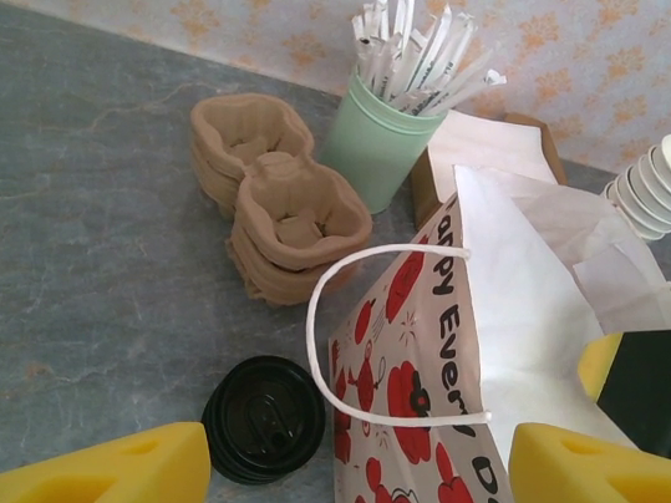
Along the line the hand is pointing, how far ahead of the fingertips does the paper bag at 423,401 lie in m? It's 0.125 meters.
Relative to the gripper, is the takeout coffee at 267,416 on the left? Yes
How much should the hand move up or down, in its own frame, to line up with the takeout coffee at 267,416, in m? Go 0.203 meters down.
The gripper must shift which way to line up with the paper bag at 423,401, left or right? Hmm, right.
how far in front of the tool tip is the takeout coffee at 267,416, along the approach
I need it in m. That'd be 0.224 meters.
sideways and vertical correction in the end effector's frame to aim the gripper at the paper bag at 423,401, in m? It's 0.033 meters right and 0.099 meters down.
